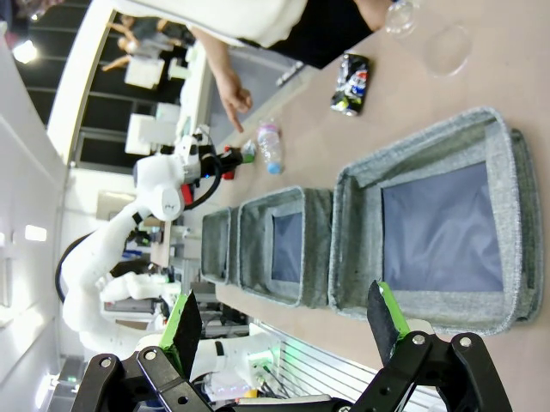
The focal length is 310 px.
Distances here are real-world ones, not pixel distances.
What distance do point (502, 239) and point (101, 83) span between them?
6.602m

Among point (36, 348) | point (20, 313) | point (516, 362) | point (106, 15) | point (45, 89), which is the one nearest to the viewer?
point (516, 362)

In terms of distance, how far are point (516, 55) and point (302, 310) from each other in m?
0.607

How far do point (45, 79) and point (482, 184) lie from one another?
267.06 inches

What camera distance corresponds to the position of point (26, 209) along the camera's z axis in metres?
3.115

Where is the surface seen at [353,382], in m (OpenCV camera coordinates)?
(0.194, 0.407, 0.664)

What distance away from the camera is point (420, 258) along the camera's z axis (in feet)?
1.288

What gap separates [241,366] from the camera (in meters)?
0.961

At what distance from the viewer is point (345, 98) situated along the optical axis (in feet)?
1.729

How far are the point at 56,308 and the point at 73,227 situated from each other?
1549 mm

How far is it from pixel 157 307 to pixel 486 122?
3.135 m

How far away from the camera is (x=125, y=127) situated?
553.9 cm

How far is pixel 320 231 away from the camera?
547mm

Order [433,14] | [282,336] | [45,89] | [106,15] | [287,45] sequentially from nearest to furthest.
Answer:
[433,14], [287,45], [282,336], [45,89], [106,15]

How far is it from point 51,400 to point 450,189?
4.939 metres

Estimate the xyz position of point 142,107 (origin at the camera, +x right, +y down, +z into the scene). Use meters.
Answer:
(-2.573, -2.079, 5.589)

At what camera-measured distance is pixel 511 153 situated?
0.749 ft

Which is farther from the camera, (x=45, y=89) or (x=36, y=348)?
(x=45, y=89)

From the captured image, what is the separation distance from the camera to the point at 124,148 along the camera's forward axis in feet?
18.331

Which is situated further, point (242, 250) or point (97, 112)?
point (97, 112)

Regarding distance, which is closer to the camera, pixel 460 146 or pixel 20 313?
pixel 460 146

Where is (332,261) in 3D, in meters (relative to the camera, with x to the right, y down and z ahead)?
(0.087, 0.071, 0.456)

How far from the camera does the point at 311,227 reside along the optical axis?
54.0 cm
